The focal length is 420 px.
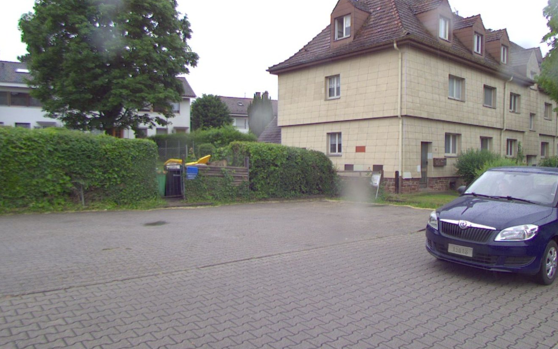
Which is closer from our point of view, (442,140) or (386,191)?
(386,191)

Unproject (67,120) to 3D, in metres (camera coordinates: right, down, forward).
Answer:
(-13.54, -3.32, 27.78)

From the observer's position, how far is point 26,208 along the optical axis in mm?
10930

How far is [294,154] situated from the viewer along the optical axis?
1694cm

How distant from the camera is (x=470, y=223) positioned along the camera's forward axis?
5241 millimetres

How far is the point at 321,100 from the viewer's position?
20643mm

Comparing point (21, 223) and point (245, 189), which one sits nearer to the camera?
point (21, 223)

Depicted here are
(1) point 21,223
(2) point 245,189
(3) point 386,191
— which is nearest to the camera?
(1) point 21,223

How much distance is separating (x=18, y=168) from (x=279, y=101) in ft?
47.1

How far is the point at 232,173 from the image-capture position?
1498 cm

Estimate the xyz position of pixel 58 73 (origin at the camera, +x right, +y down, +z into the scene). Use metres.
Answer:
(-13.95, -6.13, 27.41)

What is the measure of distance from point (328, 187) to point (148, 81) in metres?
19.1

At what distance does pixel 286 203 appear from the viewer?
584 inches

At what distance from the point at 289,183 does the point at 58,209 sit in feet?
26.8

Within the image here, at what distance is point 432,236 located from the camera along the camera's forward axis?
5841 millimetres

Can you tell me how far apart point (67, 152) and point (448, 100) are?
617 inches

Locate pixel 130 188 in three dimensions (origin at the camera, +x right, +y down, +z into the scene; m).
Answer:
(-4.36, 0.38, 12.64)

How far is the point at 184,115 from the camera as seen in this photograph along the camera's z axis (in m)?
44.4

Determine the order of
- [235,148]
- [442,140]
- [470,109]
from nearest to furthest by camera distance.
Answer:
1. [235,148]
2. [442,140]
3. [470,109]

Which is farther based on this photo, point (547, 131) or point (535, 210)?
point (547, 131)

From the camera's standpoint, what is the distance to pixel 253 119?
37498 mm

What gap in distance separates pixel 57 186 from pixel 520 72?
2386 centimetres

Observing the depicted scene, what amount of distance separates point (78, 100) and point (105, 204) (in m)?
17.5
